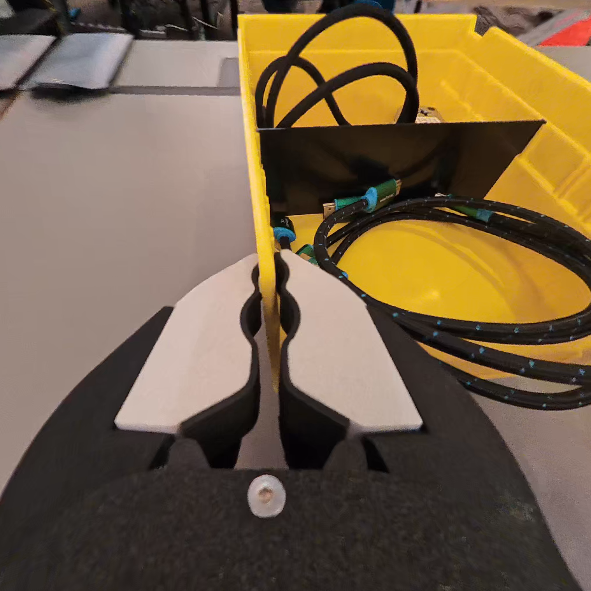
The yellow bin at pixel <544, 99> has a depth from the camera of 23 cm.
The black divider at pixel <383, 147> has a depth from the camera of 22 cm.
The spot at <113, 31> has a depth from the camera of 192 cm.
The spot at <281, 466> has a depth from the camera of 20 cm.
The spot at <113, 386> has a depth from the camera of 7 cm.
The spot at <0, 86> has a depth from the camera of 40 cm.
